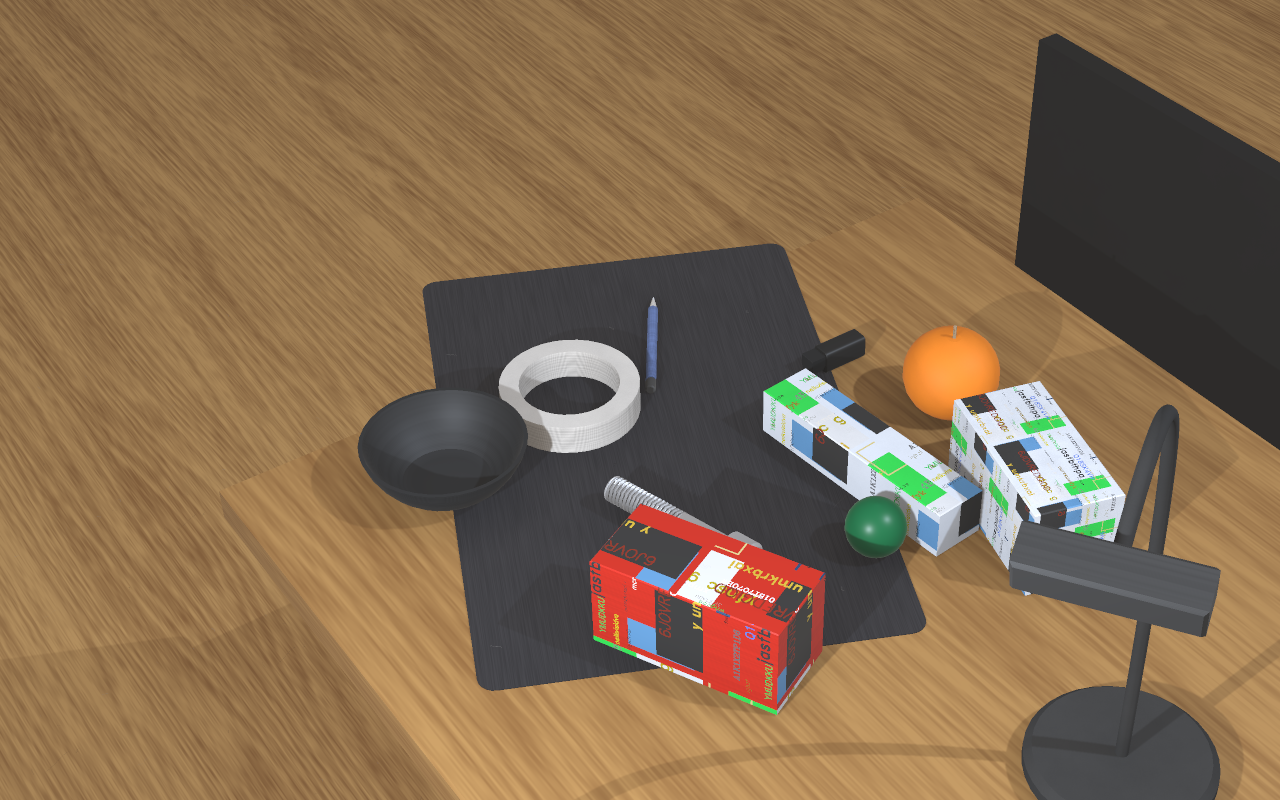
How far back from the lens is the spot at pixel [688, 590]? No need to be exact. 132 cm.
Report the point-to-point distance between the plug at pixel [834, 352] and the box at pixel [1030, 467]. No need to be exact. 24 cm.
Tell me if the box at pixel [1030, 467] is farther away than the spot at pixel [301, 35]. No.
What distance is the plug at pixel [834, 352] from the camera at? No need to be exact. 159 cm.
